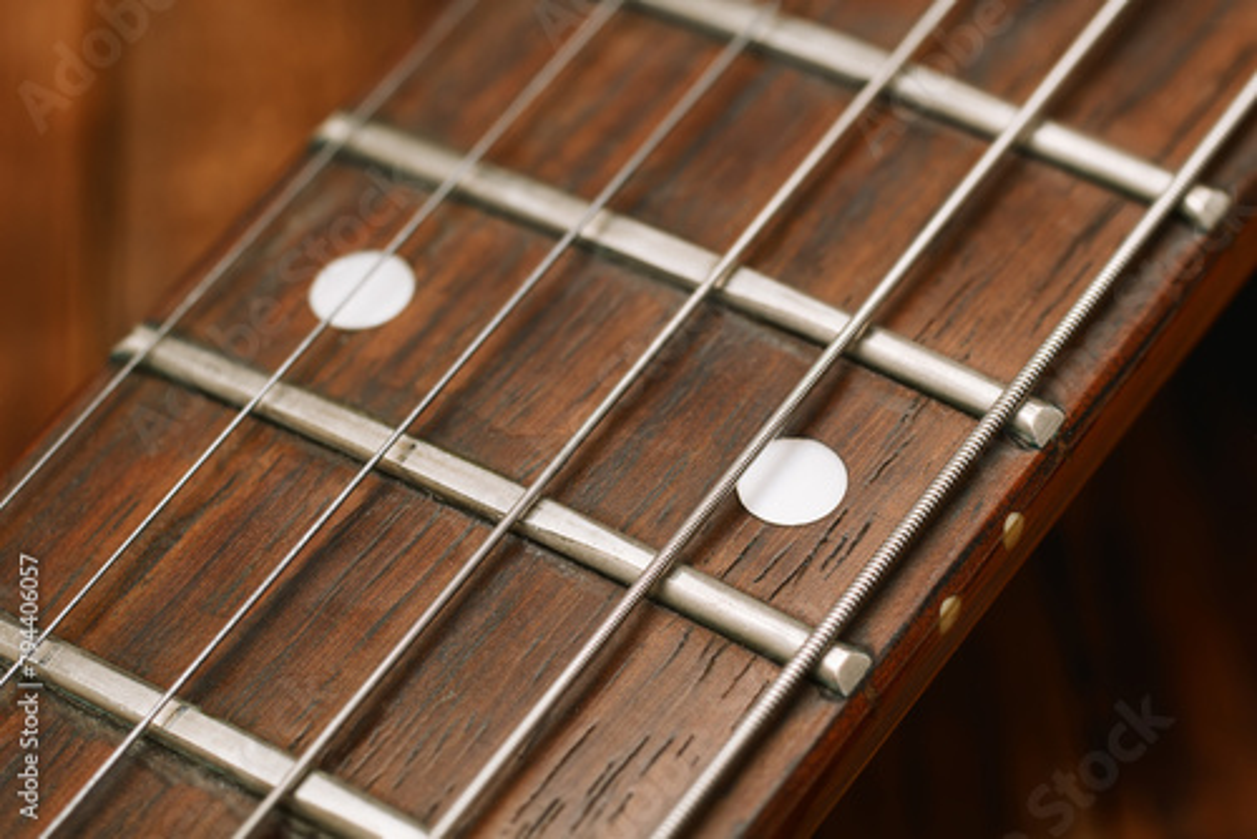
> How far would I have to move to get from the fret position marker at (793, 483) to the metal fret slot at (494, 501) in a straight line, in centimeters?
About 1.8 cm.
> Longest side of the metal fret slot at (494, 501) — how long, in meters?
It measures roughly 0.048 m.
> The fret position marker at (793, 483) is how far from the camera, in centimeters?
Maybe 14.0 cm.
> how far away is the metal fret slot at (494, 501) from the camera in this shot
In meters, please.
The depth is 0.141 m.
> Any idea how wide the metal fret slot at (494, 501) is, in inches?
Maybe 0.1 in.
